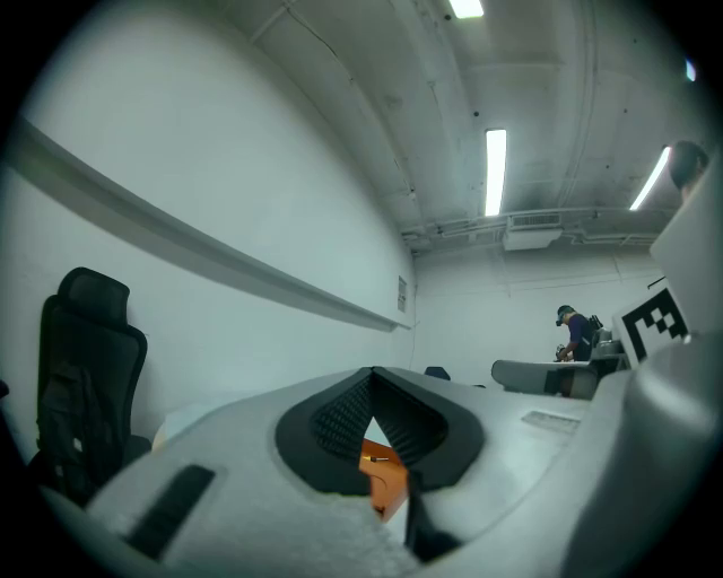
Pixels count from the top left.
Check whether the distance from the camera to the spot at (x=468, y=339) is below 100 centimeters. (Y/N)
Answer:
N
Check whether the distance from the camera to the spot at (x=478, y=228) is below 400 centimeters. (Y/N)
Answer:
Y
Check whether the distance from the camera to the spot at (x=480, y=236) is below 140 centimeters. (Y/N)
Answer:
N
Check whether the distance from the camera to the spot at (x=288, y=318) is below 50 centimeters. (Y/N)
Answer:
N
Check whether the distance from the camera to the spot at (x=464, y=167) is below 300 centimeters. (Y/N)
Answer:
Y
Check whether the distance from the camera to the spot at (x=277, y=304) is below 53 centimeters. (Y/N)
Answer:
N
